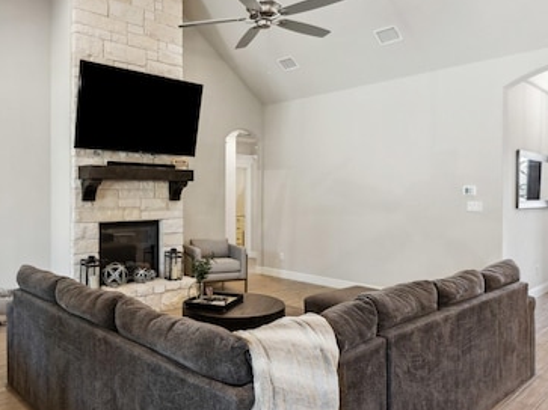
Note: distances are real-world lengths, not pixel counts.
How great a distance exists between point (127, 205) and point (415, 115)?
12.5 feet

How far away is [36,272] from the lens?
9.57ft

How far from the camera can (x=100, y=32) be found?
4.95 metres

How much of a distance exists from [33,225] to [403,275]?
4.63 meters

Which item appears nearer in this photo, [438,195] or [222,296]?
[222,296]

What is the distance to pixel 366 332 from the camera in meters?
2.21

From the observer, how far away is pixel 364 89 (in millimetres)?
6752

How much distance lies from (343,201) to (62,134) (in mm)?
3947

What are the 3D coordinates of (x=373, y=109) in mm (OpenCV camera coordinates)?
(1326, -1318, 6673)

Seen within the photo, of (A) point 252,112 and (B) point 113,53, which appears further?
(A) point 252,112

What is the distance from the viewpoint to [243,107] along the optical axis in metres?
7.65

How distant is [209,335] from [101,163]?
3.75 meters

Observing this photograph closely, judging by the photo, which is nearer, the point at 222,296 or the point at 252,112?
the point at 222,296

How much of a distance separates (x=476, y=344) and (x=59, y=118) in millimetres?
4466

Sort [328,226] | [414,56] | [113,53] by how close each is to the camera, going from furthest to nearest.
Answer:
[328,226] → [414,56] → [113,53]

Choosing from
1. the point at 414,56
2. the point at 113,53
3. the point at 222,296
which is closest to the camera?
the point at 222,296

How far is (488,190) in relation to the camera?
19.0 ft

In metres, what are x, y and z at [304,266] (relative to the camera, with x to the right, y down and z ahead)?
(0.43, 0.94, 7.49)

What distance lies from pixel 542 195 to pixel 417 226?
192 cm

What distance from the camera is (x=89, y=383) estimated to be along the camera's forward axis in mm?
2260

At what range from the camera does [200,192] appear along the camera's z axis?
22.9 feet

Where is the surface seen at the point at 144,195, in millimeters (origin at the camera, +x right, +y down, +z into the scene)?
(-1559, -119, 5494)

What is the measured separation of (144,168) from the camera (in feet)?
17.1
